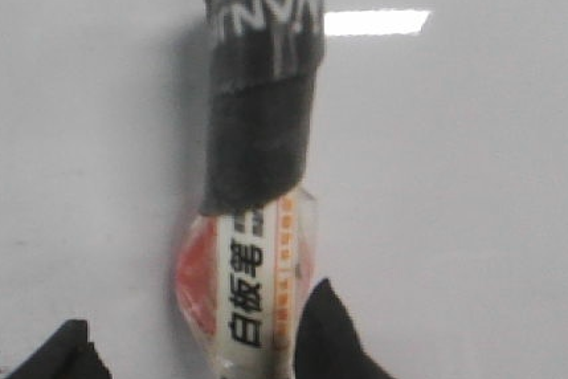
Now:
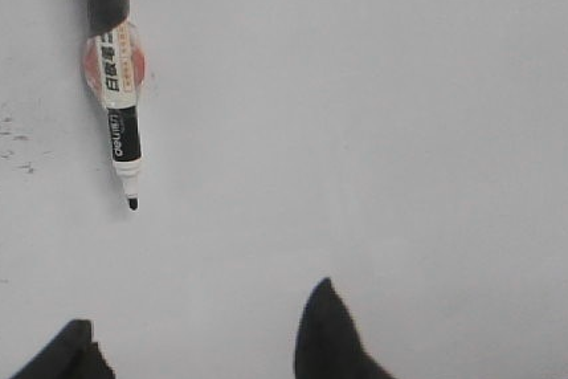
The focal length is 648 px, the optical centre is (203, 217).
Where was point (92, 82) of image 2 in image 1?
[191, 312]
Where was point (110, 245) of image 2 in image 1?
out of view
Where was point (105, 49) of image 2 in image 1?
[241, 249]
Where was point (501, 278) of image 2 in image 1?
out of view
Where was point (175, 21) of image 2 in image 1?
[385, 190]
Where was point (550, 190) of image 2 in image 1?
out of view
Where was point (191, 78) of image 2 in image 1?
[401, 310]
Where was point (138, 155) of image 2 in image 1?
out of view
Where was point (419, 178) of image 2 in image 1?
out of view
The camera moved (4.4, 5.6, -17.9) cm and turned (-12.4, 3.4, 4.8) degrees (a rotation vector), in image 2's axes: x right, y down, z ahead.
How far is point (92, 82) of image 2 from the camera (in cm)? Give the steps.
In image 1: (191, 312)
Lens distortion: small
With the camera's turn undone = (191, 312) rotated by (12.4, -3.4, -4.8) degrees = (155, 173)
Parallax in y = 173 - 82 = 91 px
Pixels from centre = 173 - 217 = -44 px
Depth = (focal length * move down - pixels from centre * move ahead) / parallax = (648 * 5.6 - (-44) * (-17.9)) / 91 = (3628.8 - 787.6) / 91 = 2841.2 / 91 = 31.2 cm
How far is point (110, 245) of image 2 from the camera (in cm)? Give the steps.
In image 1: out of view, so can't triangulate
Depth: about 37.2 cm
